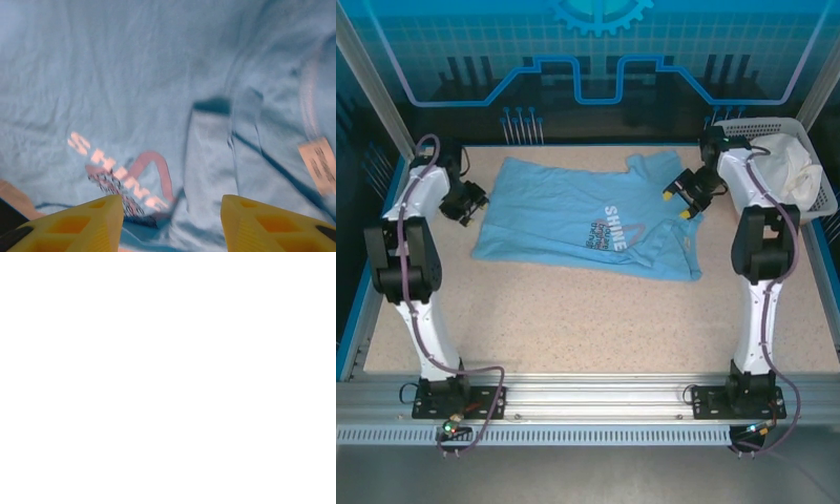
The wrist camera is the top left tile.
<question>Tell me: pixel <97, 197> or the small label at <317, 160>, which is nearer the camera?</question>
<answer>the small label at <317, 160></answer>
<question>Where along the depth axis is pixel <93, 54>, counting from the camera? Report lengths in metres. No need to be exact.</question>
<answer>about 0.16 m</answer>
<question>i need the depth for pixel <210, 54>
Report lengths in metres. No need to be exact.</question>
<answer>about 0.12 m</answer>
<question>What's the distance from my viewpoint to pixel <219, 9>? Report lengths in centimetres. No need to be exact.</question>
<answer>about 11 cm</answer>
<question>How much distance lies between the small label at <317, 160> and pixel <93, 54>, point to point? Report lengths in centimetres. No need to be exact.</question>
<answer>about 18 cm</answer>
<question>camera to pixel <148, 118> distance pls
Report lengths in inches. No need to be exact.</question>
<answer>about 7 in</answer>
